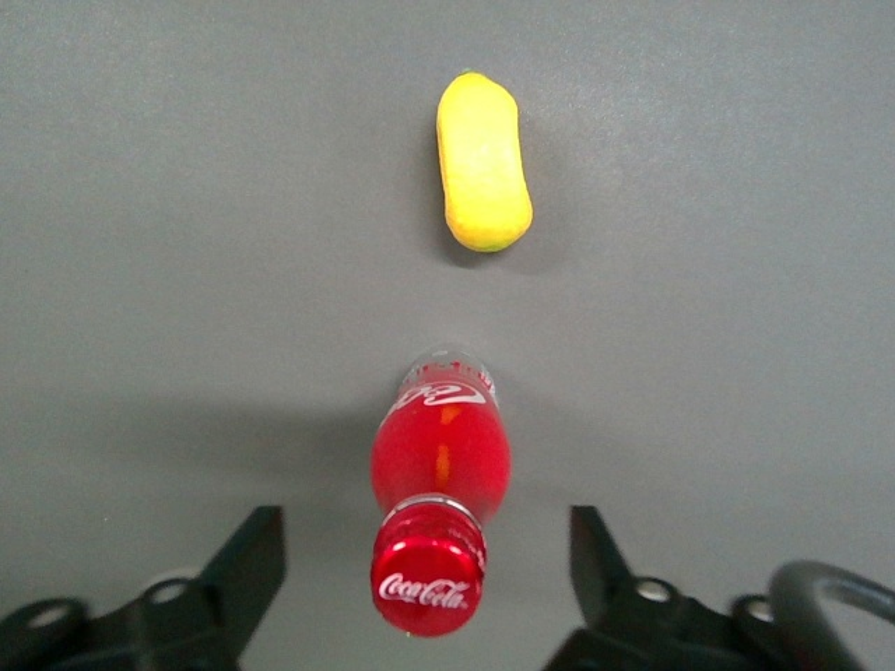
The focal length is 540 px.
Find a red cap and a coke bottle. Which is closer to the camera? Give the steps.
Red cap: at (427, 573), depth ~ 11.7 cm
Coke bottle: at (439, 471), depth ~ 15.8 cm
Comparison: 11.7 < 15.8
Closer to the camera: red cap
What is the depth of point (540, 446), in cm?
31.0
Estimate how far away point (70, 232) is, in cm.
29.0
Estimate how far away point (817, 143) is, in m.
0.29
